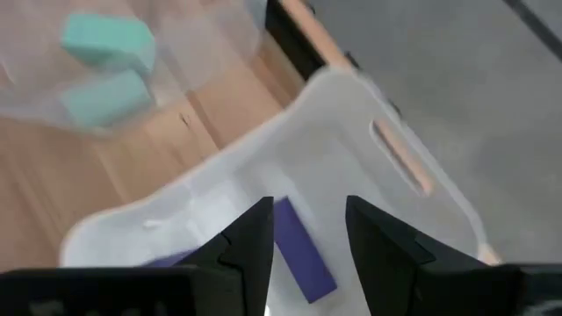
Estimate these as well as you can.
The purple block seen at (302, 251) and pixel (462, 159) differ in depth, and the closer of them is the purple block seen at (302, 251).
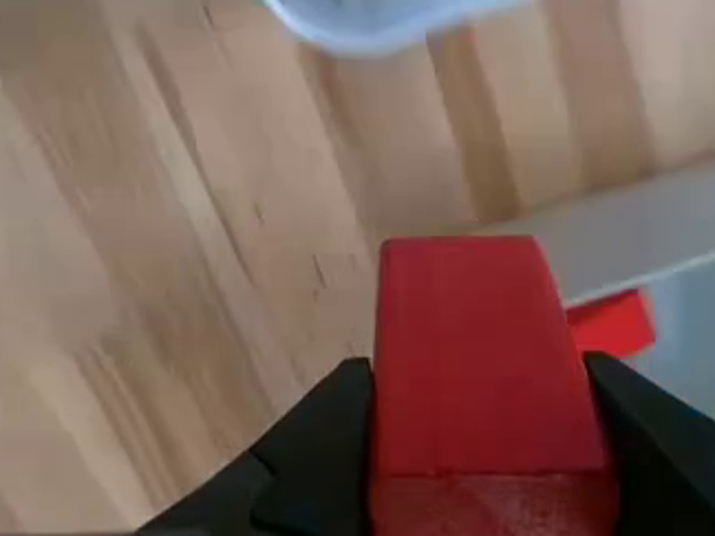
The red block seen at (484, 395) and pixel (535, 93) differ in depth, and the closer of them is the red block seen at (484, 395).
